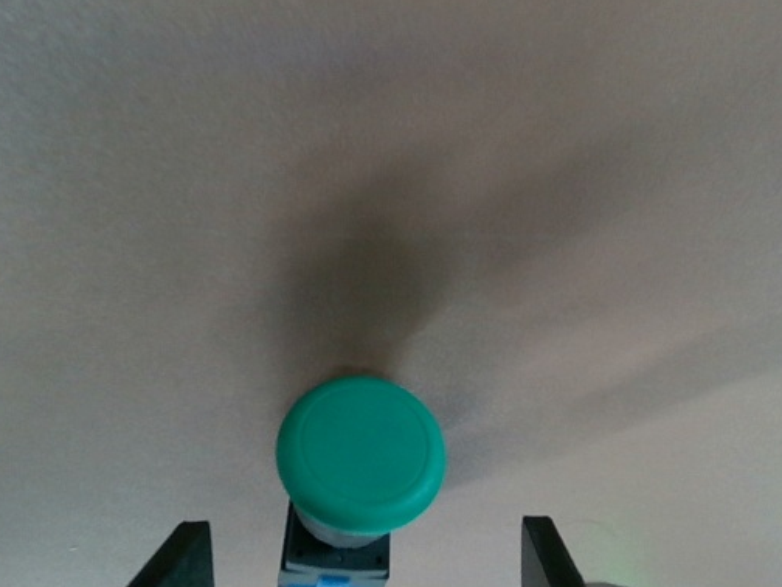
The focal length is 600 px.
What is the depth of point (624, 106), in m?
0.106
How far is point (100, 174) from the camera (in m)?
0.113
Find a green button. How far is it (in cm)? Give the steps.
Pixel: (362, 455)
Endpoints: (281, 428), (441, 482)
Size in the image = sqrt((441 - 281)^2 + (482 - 428)^2) = 169 px
Physical size: about 3.8 cm
Distance = focal length * physical size / size in the image = 600 * 3.8 / 169 = 13.5 cm
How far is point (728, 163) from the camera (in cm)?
11.5
